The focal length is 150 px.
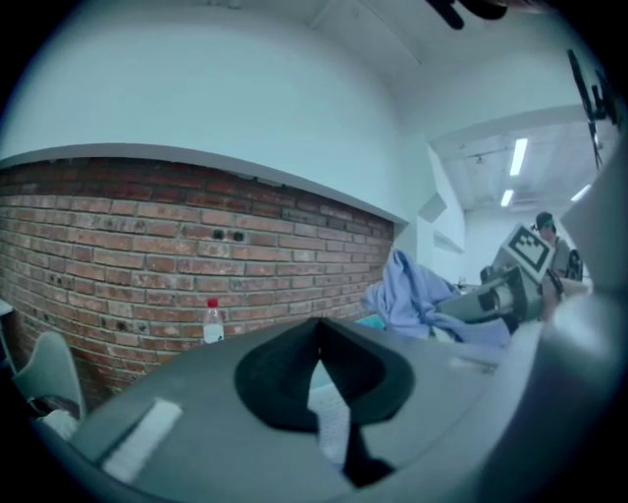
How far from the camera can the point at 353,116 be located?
0.685 m

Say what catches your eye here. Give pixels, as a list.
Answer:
- clear bottle [214, 322]

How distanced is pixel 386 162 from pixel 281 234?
80.9 cm

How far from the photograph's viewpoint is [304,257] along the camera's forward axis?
25.94 inches

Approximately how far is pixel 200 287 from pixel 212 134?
499mm

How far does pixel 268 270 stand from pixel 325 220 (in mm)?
361

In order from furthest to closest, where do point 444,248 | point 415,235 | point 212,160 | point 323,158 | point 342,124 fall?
point 444,248 → point 415,235 → point 342,124 → point 323,158 → point 212,160

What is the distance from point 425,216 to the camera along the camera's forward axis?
1.018 metres

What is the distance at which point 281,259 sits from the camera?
59.6 centimetres

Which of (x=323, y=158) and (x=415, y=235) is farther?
(x=415, y=235)

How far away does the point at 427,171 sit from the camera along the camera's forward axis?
0.861 metres

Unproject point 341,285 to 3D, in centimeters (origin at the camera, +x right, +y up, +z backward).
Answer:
(13.9, -21.8, -78.0)

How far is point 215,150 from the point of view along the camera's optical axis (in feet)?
1.119

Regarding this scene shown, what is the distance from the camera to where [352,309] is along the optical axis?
82.8cm

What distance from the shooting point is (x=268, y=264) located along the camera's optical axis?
1.861 ft

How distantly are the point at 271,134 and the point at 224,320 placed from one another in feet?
2.273

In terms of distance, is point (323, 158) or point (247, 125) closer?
point (247, 125)

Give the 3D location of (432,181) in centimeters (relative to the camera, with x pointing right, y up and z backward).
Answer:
(81.3, 45.0, -83.7)
